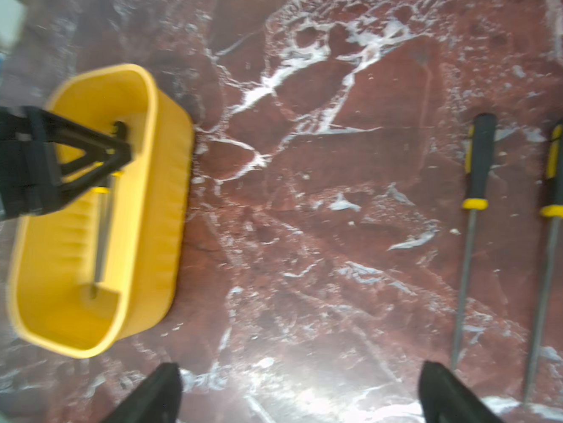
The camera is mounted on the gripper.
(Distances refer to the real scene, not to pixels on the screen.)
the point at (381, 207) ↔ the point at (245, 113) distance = 16 cm
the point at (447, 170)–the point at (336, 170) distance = 9 cm
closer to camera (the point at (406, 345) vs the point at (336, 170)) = the point at (406, 345)
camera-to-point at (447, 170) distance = 21 cm
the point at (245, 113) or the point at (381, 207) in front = the point at (381, 207)
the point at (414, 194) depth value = 21 cm
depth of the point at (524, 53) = 20 cm
